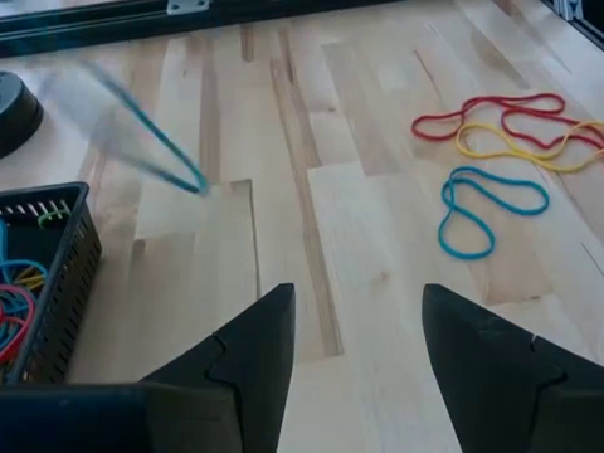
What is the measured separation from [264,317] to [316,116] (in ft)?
1.010

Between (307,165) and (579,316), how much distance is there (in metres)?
0.211

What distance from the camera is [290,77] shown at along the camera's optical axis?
1.354ft

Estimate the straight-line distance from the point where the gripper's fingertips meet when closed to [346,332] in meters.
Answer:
0.132

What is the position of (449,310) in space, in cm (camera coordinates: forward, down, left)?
(8.6, 1.8, -3.2)

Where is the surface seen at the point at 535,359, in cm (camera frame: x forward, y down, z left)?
(6.3, 2.1, -3.8)

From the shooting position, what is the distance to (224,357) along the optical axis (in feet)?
0.216

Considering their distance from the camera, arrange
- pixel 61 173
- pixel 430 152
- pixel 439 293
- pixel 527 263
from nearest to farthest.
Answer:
1. pixel 439 293
2. pixel 527 263
3. pixel 430 152
4. pixel 61 173

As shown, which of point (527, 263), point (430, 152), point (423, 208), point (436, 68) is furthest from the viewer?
point (436, 68)

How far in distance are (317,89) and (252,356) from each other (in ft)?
1.191

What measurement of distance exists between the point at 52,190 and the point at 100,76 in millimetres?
248

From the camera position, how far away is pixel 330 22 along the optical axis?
483 millimetres

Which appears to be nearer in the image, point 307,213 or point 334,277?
point 334,277

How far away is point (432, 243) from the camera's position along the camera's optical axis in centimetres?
26.6

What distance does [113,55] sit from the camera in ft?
1.571

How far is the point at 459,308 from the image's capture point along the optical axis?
0.086 m

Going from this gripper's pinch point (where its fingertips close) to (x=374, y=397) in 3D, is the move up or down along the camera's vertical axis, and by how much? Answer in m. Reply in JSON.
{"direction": "down", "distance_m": 0.068}

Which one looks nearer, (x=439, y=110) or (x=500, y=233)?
(x=500, y=233)

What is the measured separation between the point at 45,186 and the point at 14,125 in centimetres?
16.8

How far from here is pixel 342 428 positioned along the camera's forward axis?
7.91 inches

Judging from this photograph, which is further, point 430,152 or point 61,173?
point 61,173

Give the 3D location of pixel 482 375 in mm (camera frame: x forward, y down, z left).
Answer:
(73, 27, -33)

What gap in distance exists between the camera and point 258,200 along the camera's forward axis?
308 millimetres

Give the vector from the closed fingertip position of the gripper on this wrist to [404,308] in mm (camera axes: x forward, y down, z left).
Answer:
(130, 29, -45)

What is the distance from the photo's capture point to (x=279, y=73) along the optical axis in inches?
16.52

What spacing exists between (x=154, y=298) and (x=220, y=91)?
0.233 m

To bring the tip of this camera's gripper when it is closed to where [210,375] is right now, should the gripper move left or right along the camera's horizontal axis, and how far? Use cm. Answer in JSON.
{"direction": "left", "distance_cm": 2.9}
